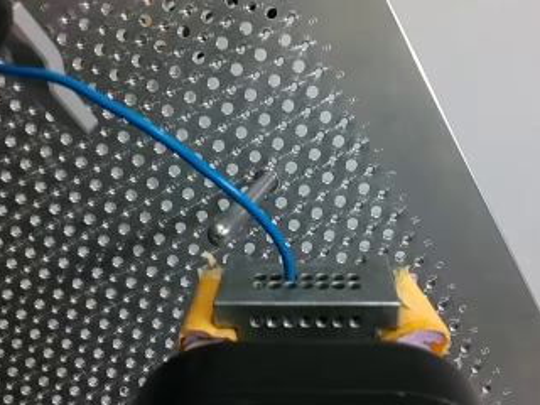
<question>How far are the spot at pixel (372, 353) and the spot at pixel (186, 54) from each other, in centimetres? No need to be exact. Don't use digits.</question>
<answer>Thirty-three centimetres</answer>
<question>How far are the spot at pixel (309, 113) and the spot at pixel (291, 367) from each other, in centimetres? No need to be exact. Don't use digits.</question>
<answer>Thirty centimetres</answer>
<question>How far are the spot at pixel (252, 172) and the spot at pixel (375, 267) from each other, in centimetres? No need to be exact. Don't use digits.</question>
<answer>Twenty-seven centimetres</answer>
